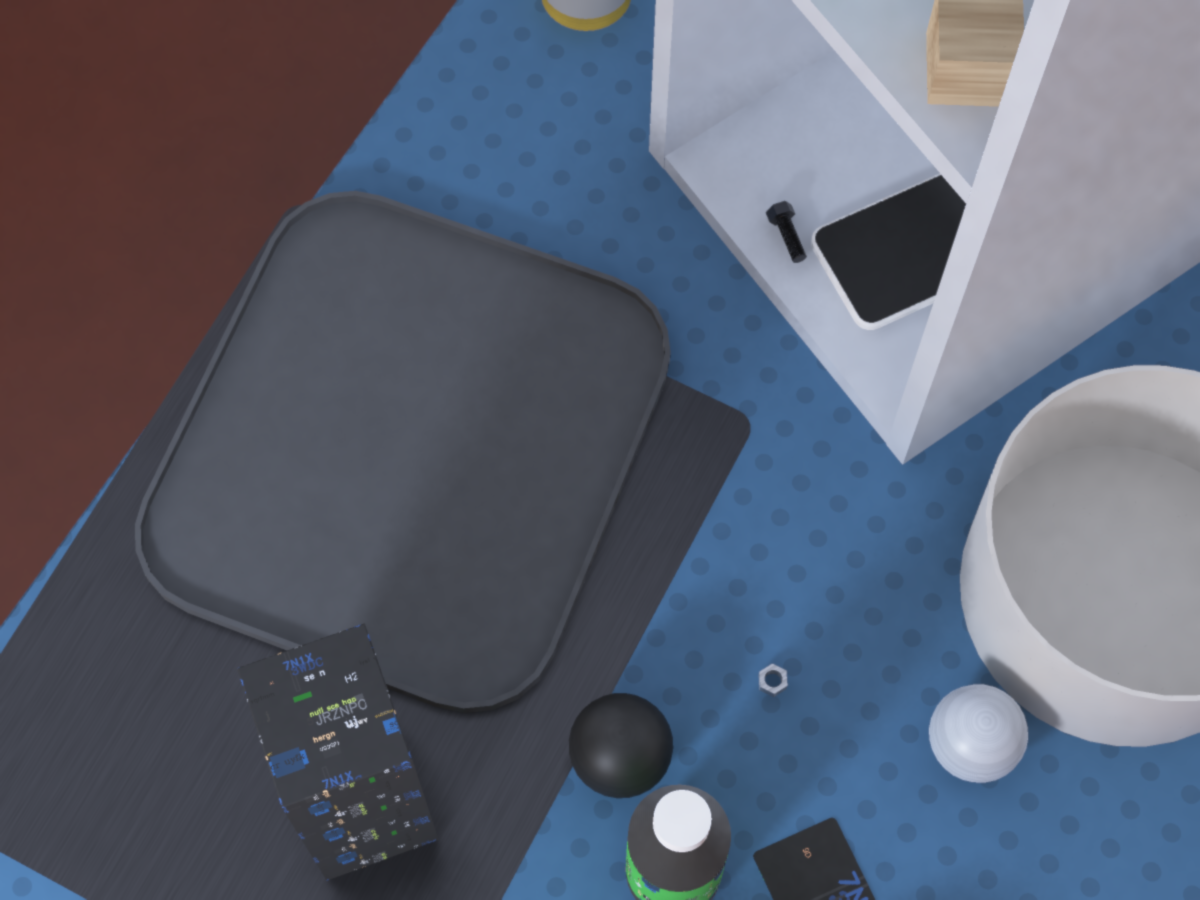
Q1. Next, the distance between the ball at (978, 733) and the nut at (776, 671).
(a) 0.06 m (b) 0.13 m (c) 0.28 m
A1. (b)

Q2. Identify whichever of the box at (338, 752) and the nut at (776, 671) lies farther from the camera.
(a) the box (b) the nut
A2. (b)

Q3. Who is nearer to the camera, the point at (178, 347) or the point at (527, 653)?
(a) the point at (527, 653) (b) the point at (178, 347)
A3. (a)

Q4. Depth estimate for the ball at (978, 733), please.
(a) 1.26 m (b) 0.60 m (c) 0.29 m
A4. (a)

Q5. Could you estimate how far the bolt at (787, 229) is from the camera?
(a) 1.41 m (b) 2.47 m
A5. (a)

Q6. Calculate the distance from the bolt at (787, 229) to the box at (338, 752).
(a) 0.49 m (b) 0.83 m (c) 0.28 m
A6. (a)

